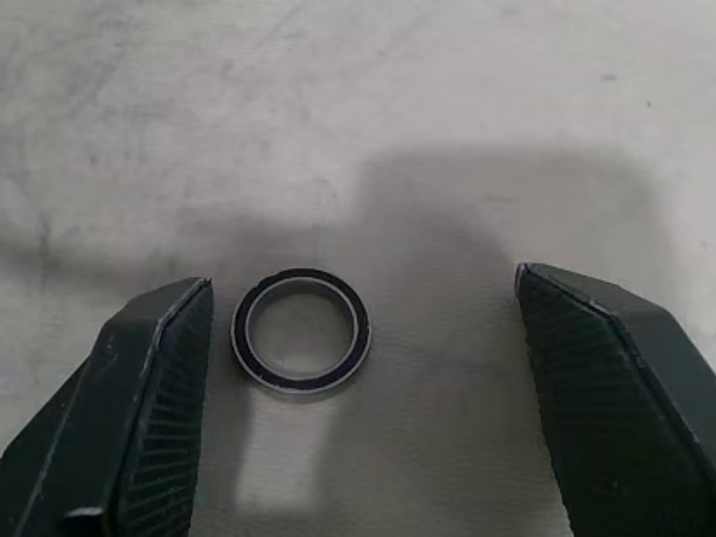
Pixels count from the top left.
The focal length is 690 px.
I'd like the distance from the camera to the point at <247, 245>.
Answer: Approximately 110 mm
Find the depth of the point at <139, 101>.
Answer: Approximately 123 mm
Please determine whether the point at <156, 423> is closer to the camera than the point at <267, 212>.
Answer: Yes
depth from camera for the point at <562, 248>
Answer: Approximately 113 mm
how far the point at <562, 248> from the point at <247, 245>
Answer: Approximately 51 mm
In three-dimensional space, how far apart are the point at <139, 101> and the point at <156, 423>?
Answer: Approximately 74 mm
